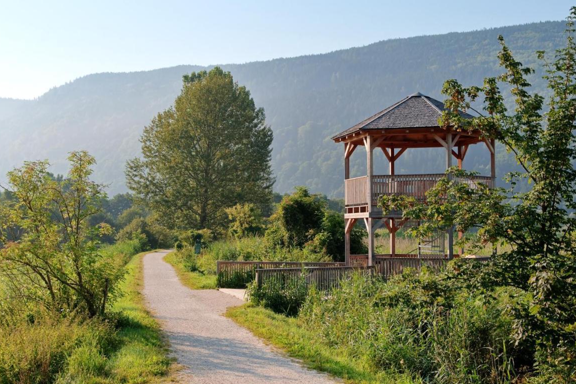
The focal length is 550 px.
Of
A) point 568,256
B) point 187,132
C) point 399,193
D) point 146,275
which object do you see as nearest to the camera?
point 568,256

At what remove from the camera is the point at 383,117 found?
19.5 m

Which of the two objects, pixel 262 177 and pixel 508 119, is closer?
pixel 508 119

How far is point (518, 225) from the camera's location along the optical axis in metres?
8.17

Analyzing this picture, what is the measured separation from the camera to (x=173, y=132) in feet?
144

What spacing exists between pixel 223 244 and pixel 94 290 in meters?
15.7

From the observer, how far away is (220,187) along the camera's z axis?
44774mm

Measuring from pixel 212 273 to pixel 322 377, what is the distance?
14.6 m

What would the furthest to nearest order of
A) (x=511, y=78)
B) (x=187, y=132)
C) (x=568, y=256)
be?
(x=187, y=132)
(x=511, y=78)
(x=568, y=256)

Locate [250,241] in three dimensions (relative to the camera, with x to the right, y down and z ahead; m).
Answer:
(-1.70, 2.21, 24.63)

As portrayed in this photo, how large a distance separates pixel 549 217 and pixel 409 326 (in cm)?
296

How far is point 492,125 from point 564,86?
1205 millimetres

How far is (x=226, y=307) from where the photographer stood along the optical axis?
14.0 m

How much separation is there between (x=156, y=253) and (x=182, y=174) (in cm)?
685

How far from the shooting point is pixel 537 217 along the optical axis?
8.20 m

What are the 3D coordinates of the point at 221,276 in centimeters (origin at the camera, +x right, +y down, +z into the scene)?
(-225, 285, 1847)

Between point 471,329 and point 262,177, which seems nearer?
point 471,329

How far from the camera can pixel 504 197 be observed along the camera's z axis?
28.6 ft

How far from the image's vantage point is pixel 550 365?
315 inches

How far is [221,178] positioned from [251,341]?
3520 centimetres

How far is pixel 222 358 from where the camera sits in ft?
28.8

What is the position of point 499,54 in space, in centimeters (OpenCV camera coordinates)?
(362, -235, 943)

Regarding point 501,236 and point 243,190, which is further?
point 243,190
